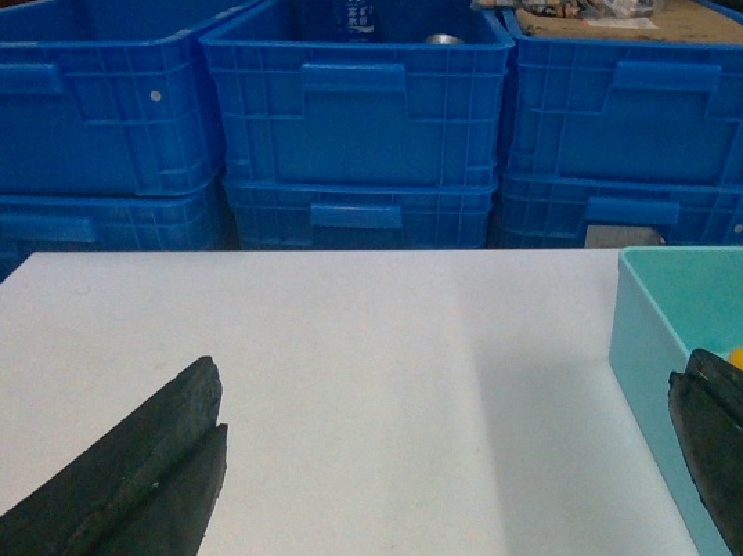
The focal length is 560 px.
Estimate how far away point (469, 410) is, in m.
0.42
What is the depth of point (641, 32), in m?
0.70
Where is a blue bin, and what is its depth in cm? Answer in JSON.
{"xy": [602, 109], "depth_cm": 60.9}
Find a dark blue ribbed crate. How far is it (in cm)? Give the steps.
Location: (278, 216)
Opposite edges: (235, 215), (488, 220)
Size in pixels = √((488 − 235)² + (220 − 215)²) = 253 px
Physical size ≈ 29.6 cm
Distance = focal length × physical size / size in pixels = 560 × 29.6 / 253 = 65.5 cm
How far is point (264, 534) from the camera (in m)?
0.33
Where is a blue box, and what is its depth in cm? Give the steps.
Location: (399, 109)
Opposite edges: (217, 86), (501, 89)
Size in pixels = √((501 − 217)² + (89 − 86)²) = 284 px
Physical size ≈ 29.2 cm
Distance = focal length × physical size / size in pixels = 560 × 29.2 / 284 = 57.6 cm
